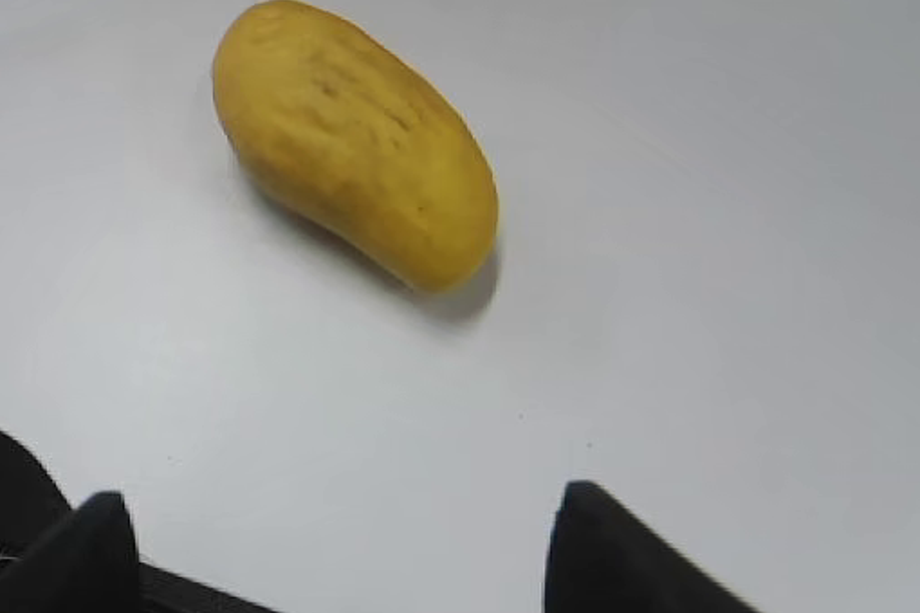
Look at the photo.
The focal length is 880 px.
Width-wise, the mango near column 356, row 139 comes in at 5.8 centimeters.
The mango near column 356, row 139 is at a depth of 26.9 centimeters.
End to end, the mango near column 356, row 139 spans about 11.1 centimeters.
